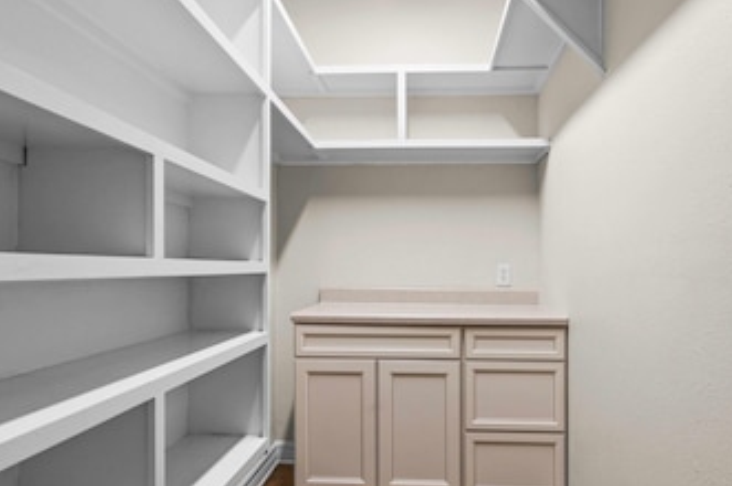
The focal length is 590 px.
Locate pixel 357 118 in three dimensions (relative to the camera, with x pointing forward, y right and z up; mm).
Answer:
(3309, -34, 652)

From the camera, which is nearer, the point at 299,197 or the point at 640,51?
the point at 640,51

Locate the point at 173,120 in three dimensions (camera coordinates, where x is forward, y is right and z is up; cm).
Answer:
(209, -64, 39)

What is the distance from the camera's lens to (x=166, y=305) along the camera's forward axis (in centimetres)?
205

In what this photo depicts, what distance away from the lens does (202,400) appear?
215 centimetres

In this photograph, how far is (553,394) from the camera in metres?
2.37

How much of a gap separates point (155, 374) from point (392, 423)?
1.36 meters

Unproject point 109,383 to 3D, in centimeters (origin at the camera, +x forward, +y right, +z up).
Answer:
(124, -53, -30)

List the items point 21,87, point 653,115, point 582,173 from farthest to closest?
point 582,173
point 653,115
point 21,87

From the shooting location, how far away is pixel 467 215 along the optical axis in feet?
10.4

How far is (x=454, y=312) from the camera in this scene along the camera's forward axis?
2758mm

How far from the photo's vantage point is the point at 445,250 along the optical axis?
316cm

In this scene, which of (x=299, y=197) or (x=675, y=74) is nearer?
(x=675, y=74)

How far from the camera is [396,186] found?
3227mm

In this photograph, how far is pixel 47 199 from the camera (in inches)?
51.5

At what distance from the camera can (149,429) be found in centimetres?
127

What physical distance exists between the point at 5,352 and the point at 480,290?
2.29 metres

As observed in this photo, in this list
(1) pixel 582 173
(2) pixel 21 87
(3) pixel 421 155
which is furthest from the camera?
(3) pixel 421 155

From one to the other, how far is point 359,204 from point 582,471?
1.79 m

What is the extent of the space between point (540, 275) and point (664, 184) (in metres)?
1.66

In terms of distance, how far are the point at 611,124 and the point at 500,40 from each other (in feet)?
3.00

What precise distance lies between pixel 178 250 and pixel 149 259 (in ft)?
3.32

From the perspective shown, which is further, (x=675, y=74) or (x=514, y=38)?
(x=514, y=38)
